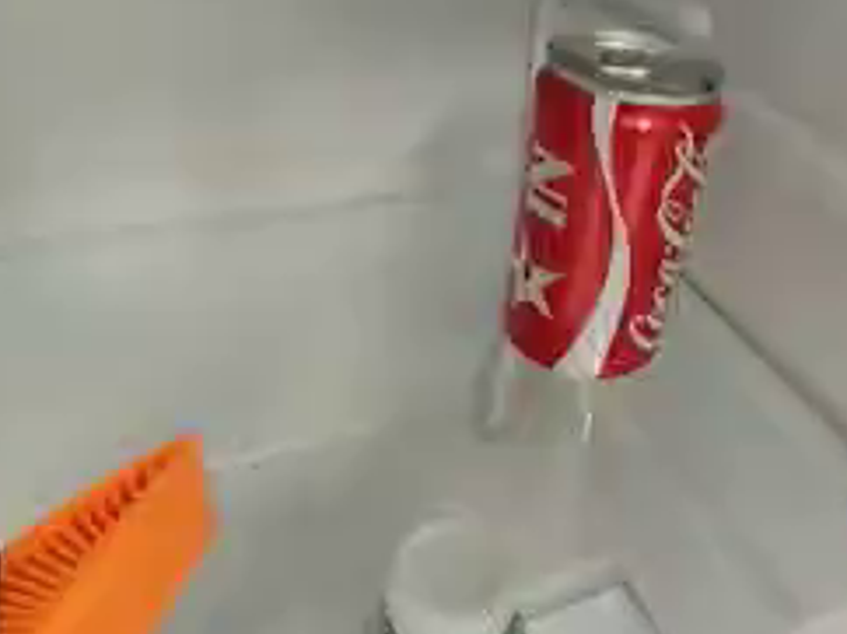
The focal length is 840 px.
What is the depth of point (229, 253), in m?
0.352
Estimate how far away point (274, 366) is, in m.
0.392
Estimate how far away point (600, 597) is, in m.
0.406
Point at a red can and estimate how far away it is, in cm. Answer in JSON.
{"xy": [624, 124], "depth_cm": 22.8}
